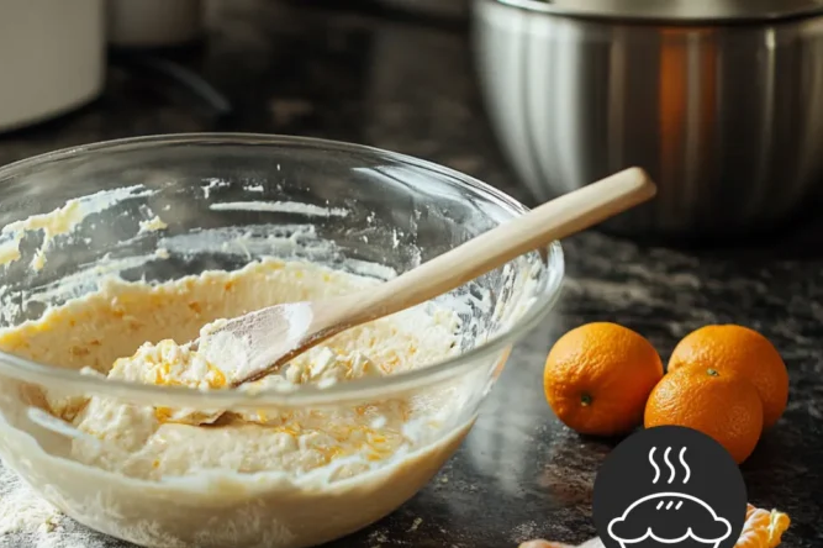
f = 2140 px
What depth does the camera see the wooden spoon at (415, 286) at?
0.914 m
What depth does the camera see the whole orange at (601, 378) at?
0.994 m
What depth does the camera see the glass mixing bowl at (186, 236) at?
1.085 m
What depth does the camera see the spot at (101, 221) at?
1.064 m
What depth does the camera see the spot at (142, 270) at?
1.085 m
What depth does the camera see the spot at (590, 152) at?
1.196 m
